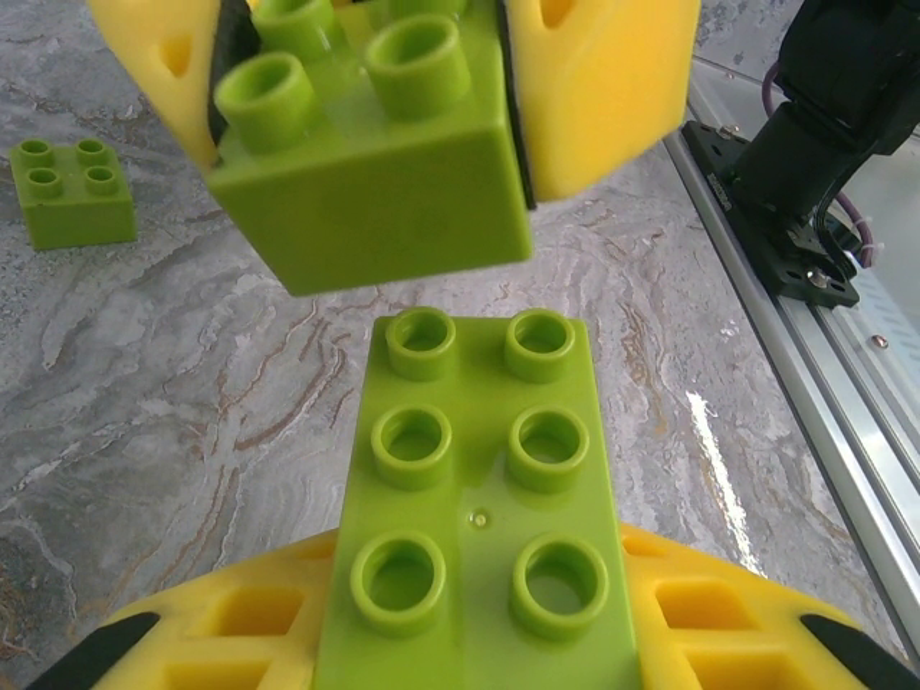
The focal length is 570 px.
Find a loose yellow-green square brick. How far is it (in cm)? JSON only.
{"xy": [72, 187], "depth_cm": 18.9}
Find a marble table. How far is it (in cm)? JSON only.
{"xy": [173, 403], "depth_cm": 17.2}
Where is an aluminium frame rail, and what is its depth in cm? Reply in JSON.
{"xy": [805, 374], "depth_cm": 29.9}
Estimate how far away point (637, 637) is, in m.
0.06
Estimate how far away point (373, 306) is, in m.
0.23
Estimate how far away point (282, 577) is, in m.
0.07
